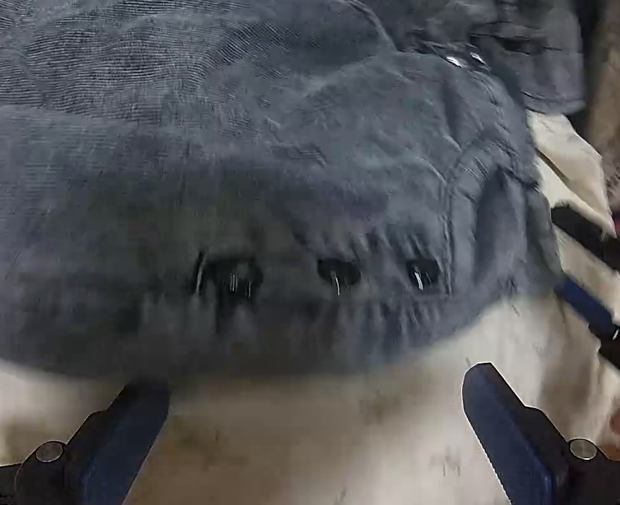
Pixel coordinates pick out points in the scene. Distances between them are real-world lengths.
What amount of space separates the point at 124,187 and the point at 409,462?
0.166 meters

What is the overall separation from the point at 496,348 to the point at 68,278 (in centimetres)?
21.8

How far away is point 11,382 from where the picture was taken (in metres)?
0.098

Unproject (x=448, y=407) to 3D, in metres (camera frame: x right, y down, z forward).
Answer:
(0.070, 0.078, 0.179)

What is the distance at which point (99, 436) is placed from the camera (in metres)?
0.071

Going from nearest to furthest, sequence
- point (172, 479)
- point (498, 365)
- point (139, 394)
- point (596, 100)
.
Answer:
1. point (139, 394)
2. point (172, 479)
3. point (498, 365)
4. point (596, 100)

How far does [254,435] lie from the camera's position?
131 mm

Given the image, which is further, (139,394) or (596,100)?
(596,100)

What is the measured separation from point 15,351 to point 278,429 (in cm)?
9.9

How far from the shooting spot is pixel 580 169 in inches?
11.95

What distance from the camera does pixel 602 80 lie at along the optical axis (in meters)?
0.318

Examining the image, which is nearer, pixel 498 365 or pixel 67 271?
pixel 67 271

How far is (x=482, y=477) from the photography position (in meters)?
0.179

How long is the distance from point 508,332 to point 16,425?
25.5 centimetres

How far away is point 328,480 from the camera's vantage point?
137mm

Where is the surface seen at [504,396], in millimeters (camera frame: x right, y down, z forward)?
(51, 37, 89)

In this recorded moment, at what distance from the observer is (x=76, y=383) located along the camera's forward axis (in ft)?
0.363

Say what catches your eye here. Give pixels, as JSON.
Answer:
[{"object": "pants", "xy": [133, 142]}]
